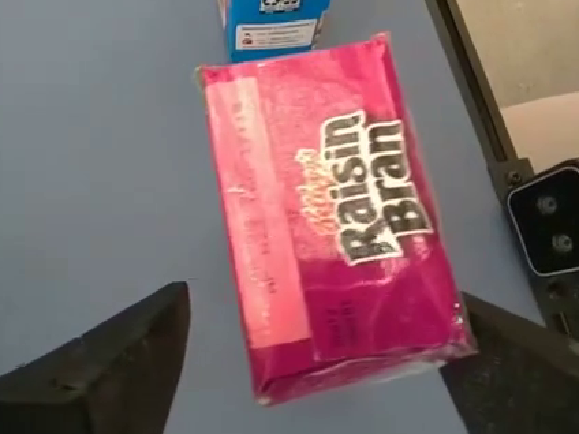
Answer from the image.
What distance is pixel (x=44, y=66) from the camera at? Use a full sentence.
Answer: Relative to the camera, pixel (x=44, y=66) sits at a depth of 8.4 inches.
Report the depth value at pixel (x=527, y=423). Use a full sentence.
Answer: The camera's distance to pixel (x=527, y=423) comes out to 2.8 inches.
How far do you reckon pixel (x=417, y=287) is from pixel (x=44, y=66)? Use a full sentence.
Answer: The 3D distance between pixel (x=417, y=287) and pixel (x=44, y=66) comes to 8.6 inches.
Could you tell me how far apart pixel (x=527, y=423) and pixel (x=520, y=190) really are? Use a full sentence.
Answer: The Euclidean distance from pixel (x=527, y=423) to pixel (x=520, y=190) measures 6.4 inches.
